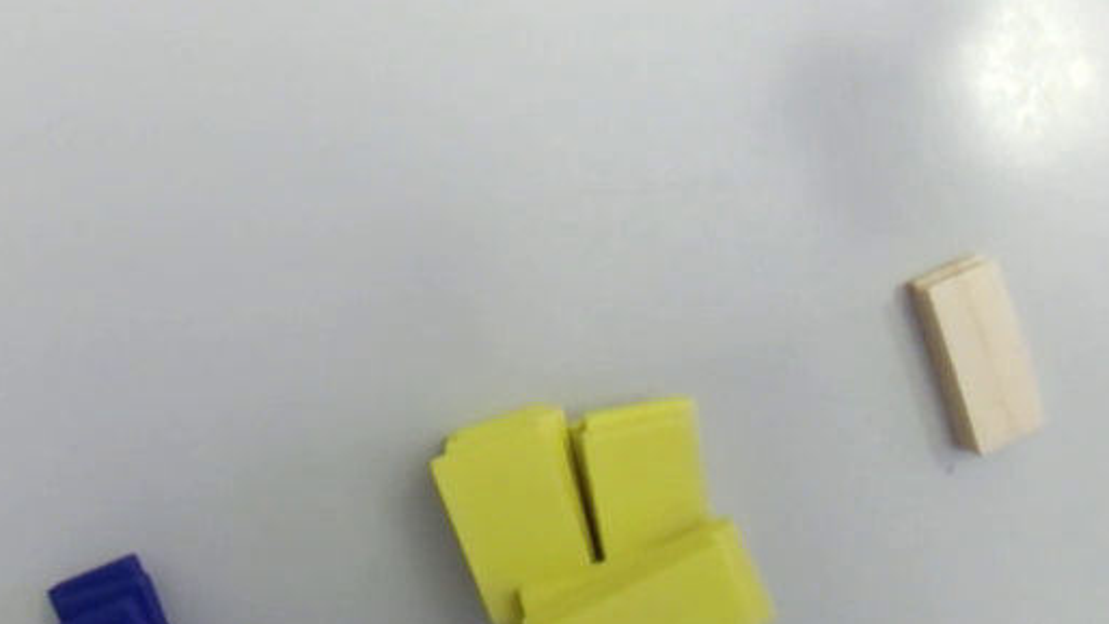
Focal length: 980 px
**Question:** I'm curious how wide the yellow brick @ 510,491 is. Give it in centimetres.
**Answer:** Approximately 2.3cm.

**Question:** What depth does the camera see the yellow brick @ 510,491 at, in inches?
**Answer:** Looks like 6.9in.

